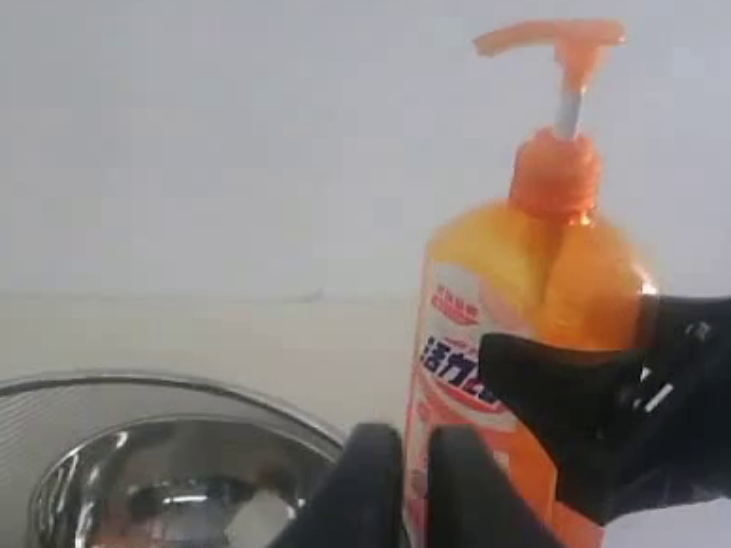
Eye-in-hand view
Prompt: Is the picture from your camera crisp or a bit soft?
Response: A bit soft and blurry

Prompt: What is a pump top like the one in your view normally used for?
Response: Dispensing liquid by pressing down

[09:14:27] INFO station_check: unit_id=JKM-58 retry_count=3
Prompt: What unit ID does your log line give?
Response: The unit ID in the log line is JKM-58.

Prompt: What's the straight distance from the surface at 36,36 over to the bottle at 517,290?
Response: 14.1 in.

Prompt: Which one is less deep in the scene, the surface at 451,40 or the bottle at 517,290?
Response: The bottle at 517,290.

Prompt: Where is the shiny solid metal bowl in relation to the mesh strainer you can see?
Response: The shiny metal bowl is sitting inside the mesh strainer.

